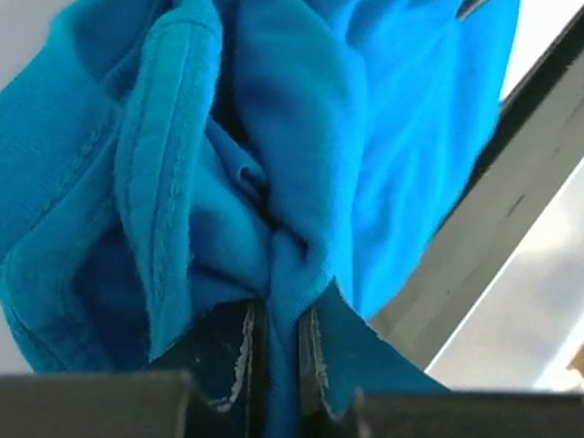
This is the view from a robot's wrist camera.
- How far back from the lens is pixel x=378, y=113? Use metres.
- About 0.195 metres.
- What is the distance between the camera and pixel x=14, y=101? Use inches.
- It's roughly 4.9 inches from the lens.
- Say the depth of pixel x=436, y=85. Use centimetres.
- It's roughly 21.3 centimetres from the lens.
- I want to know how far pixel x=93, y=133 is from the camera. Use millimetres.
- That's 122 millimetres.
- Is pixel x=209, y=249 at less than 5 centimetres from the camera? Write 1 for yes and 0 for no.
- 0
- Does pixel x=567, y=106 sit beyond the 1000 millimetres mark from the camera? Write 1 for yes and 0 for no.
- 0
